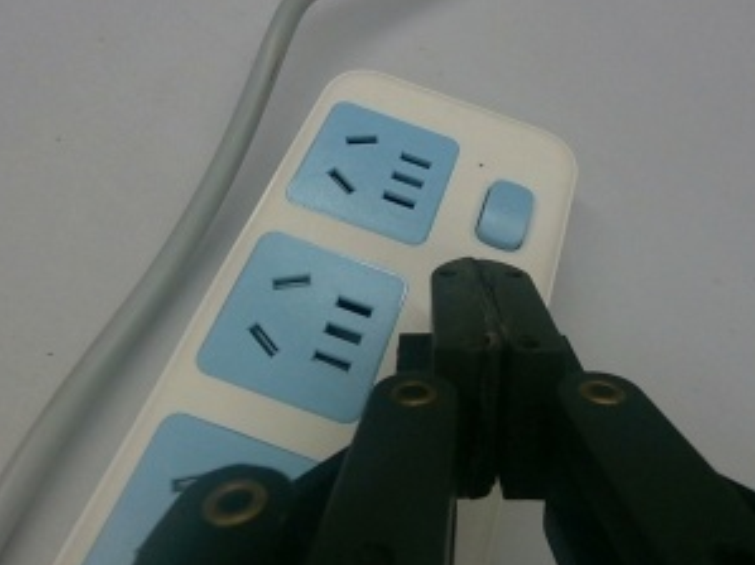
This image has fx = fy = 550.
The small blue switch at pixel (x=506, y=213) width? A rough figure will do. Spell it out. one centimetre
Estimate depth: the small blue switch at pixel (x=506, y=213). A rough figure will do. Spell it out. thirteen centimetres
Any idea how far the small blue switch at pixel (x=506, y=213) is from the strip at pixel (x=337, y=286)? A rough figure will do. Spell it out. four centimetres
